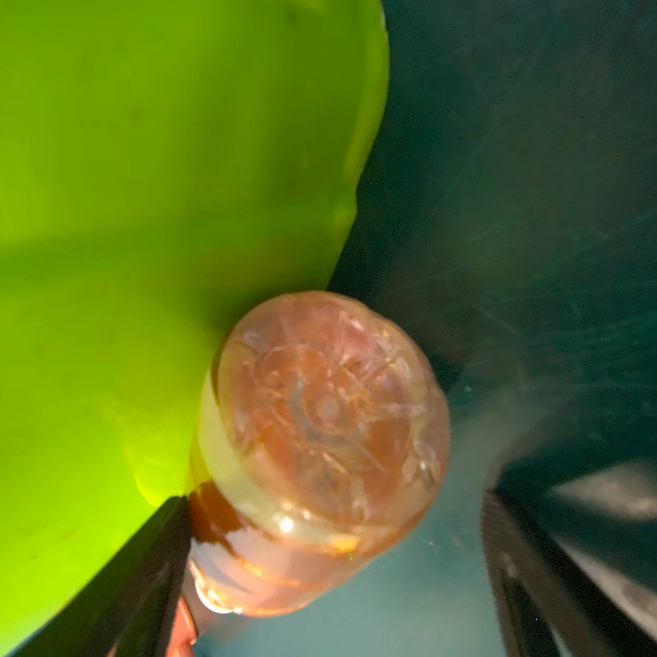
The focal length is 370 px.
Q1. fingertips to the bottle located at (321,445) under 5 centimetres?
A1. Yes.

